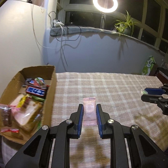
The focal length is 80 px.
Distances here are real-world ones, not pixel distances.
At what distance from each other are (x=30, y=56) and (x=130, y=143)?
1.728ft

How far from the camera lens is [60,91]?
0.872 feet

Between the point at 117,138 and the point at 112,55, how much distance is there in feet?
2.597

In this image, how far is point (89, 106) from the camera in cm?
12.2

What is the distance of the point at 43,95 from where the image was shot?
0.189 m

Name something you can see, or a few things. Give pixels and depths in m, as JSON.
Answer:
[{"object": "cardboard box", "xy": [49, 98], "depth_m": 0.187}, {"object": "checked tabletop", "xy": [117, 90], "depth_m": 0.283}, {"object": "pink sachet", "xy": [89, 111], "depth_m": 0.118}]

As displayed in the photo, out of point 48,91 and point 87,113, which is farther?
point 48,91

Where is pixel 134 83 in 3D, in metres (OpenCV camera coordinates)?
(0.239, -0.003, 0.323)

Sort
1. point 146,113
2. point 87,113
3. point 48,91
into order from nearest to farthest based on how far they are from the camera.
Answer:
point 87,113, point 48,91, point 146,113

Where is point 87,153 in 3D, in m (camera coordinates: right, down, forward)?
(0.005, 0.151, 0.123)

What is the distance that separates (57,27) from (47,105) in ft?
2.367

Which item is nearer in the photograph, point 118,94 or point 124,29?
point 118,94

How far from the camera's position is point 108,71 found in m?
0.842

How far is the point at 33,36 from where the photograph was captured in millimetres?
347

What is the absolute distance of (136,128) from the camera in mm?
57

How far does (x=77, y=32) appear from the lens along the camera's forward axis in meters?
0.556

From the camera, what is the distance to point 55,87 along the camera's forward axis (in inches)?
10.42

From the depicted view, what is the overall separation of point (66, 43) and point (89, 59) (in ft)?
0.895
